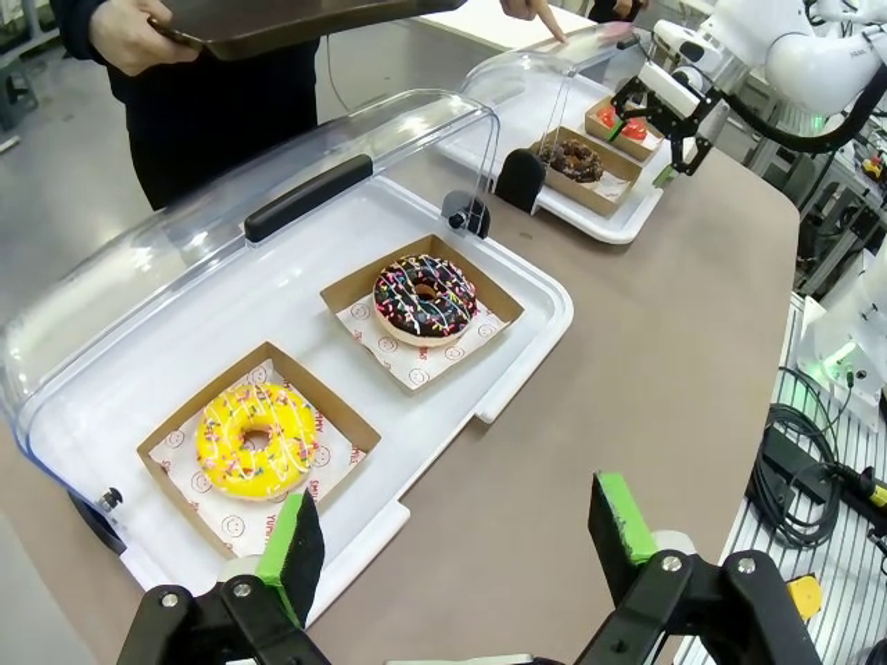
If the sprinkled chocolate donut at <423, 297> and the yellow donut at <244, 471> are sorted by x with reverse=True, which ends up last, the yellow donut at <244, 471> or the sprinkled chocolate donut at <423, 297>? the yellow donut
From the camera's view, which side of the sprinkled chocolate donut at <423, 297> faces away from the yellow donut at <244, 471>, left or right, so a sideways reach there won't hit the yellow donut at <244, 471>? right
